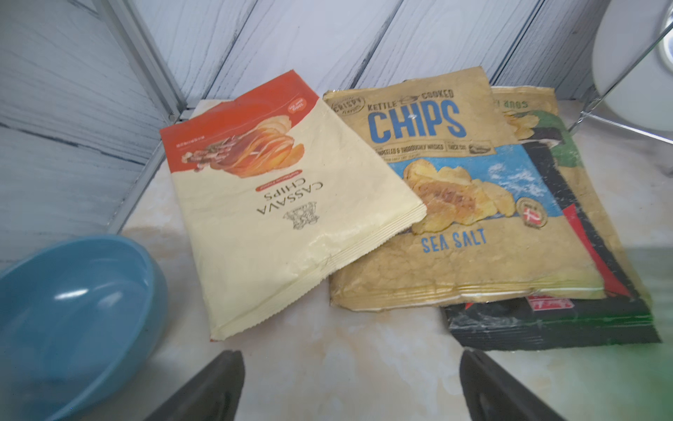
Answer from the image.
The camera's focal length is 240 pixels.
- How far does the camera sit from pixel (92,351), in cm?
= 15.8
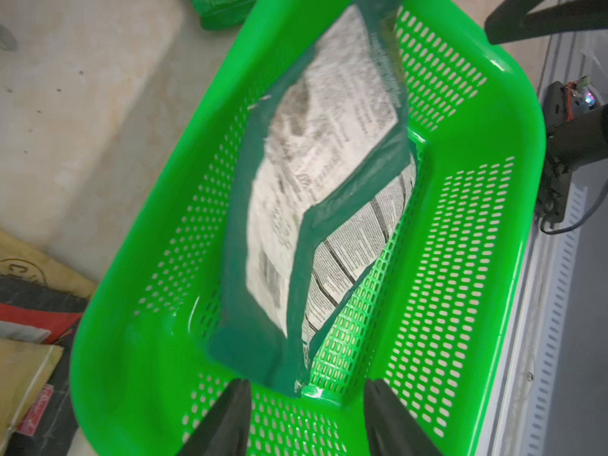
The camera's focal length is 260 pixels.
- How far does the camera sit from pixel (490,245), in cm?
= 23.0
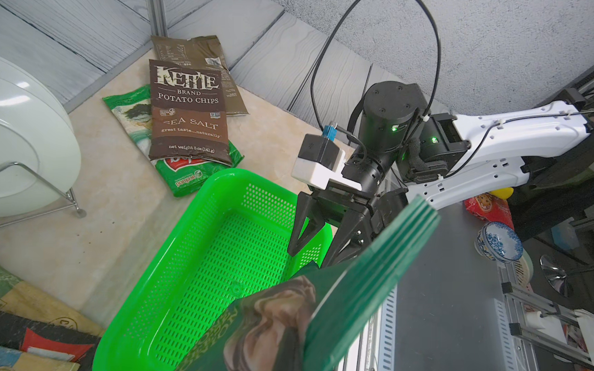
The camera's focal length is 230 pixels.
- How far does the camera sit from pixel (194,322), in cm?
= 38.4
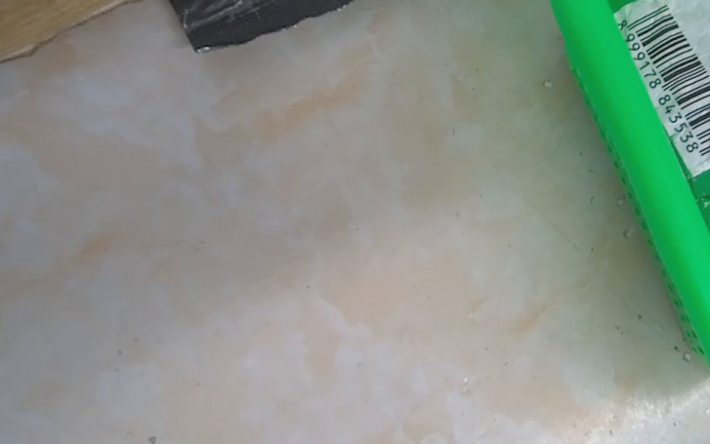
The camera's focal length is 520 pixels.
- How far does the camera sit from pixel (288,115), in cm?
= 23.8
